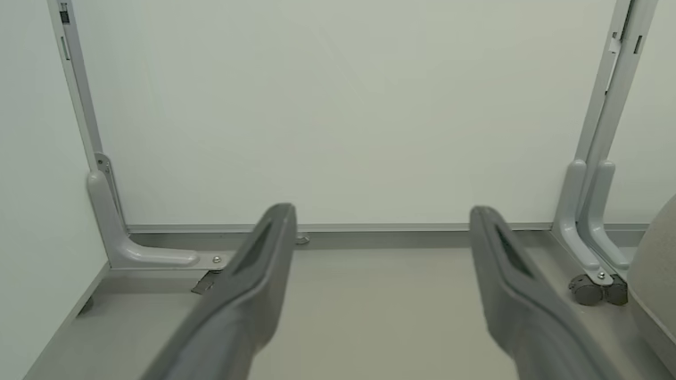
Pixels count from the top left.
The depth of the point at (365, 361) is 27.9 inches.
The depth of the point at (333, 342) is 29.5 inches.
The depth of the point at (151, 90) is 31.4 inches.
The depth of the point at (432, 317) is 31.4 inches.
